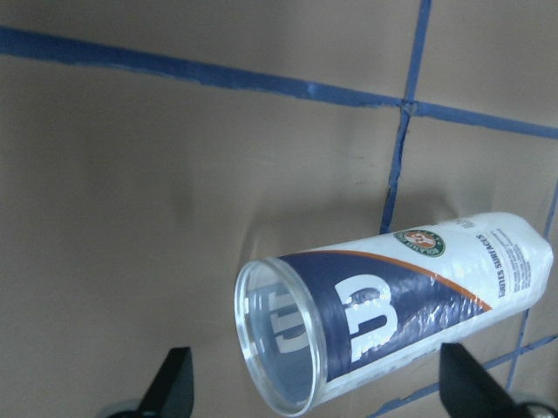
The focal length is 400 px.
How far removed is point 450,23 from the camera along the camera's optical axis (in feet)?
0.888

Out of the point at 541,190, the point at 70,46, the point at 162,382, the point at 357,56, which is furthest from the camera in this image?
the point at 541,190

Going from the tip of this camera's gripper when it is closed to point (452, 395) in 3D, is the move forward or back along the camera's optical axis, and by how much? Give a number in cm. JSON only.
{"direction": "back", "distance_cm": 2.6}

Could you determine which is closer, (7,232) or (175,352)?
(175,352)

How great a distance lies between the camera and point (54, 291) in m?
0.178

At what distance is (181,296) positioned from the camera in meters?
0.212

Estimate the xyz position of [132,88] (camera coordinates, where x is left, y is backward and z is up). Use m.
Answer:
(0.066, -0.176, 0.053)

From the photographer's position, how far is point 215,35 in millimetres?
190

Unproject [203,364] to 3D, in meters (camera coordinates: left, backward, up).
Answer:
(0.045, -0.229, -0.089)

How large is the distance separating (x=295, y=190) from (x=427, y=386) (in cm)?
24.6

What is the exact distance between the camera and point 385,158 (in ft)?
0.881

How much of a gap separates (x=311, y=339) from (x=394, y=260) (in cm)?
6.7

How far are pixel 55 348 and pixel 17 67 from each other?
122mm

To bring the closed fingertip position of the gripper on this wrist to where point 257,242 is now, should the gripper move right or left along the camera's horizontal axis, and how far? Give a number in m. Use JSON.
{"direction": "left", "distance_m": 0.026}

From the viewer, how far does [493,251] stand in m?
0.245

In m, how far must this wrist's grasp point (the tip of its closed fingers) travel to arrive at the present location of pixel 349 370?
0.029

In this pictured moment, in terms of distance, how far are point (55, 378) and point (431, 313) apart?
0.185m

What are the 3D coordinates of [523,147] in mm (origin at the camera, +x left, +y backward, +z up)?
(-212, -355, 54)

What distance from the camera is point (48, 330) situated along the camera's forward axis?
181 millimetres

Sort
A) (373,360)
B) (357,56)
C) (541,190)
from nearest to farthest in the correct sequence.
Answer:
(373,360)
(357,56)
(541,190)

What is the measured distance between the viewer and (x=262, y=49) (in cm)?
20.4

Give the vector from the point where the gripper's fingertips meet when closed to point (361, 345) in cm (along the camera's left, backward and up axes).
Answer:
(-2.3, -2.0, -0.3)

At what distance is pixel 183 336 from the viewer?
218 millimetres

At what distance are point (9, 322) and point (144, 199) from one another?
0.076 metres

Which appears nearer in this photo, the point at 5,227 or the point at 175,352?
the point at 175,352

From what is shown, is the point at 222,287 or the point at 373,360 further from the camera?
the point at 222,287

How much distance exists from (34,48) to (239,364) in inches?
7.56
